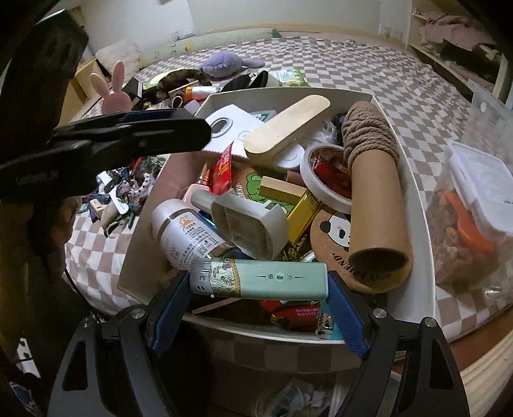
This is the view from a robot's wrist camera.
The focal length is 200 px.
Q: From which side of the photo should a sideways-moving cover start so that the mint-green tube stays visible longer than the cardboard roll, left or right?
A: Right
Q: For someone behind the camera facing the same way, is the white bin at (416, 214) on their left-hand side?
A: No
Q: Would pulling the mint-green tube toward the cardboard roll mean dragging it to the left in the image?
A: No
Q: Which of the mint-green tube or the cardboard roll has the larger y coordinate if y increases downward in the image?
A: The mint-green tube
Q: Suppose you trimmed away the right half of the picture. Would most of the white bin at (416, 214) remain?
A: No
